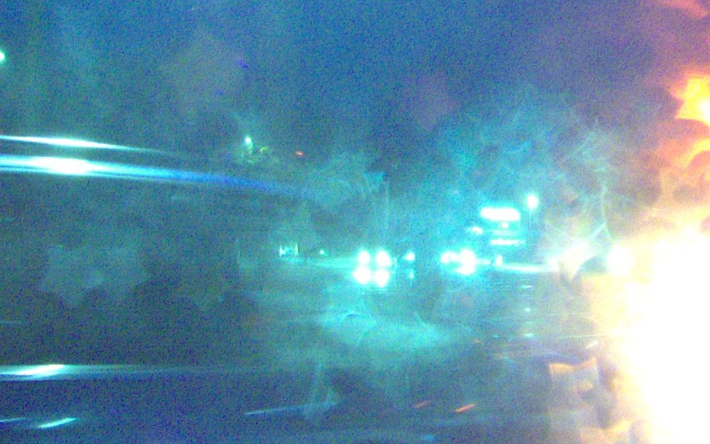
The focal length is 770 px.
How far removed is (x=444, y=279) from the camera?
8.63 ft

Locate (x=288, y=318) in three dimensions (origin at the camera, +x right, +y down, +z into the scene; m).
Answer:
(-0.18, 0.24, 2.02)

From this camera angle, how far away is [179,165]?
222 centimetres

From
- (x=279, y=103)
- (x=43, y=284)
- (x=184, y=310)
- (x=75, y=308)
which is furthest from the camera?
(x=279, y=103)

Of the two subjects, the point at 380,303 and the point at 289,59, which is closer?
the point at 380,303

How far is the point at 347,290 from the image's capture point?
2343 mm

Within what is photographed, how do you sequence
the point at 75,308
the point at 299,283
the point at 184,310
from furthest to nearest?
the point at 75,308 > the point at 299,283 > the point at 184,310

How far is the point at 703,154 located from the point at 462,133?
47.8 m

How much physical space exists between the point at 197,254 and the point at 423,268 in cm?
85

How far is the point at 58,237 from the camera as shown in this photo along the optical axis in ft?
5.92

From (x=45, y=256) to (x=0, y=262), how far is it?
109 mm

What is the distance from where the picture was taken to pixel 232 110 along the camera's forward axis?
3246 cm

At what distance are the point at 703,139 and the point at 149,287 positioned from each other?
3417 centimetres

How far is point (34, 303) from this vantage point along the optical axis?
174 centimetres

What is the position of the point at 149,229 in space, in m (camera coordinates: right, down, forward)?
(-0.56, 0.02, 2.04)

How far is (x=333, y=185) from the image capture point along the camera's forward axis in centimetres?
247

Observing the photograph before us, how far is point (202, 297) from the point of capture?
1.99m

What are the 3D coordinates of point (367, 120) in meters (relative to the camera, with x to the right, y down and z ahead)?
(0.96, -8.75, 71.47)

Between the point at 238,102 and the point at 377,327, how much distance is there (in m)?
30.7

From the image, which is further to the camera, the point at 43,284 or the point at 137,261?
the point at 137,261

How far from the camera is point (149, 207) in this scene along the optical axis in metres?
2.03

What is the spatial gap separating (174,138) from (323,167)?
0.45 meters
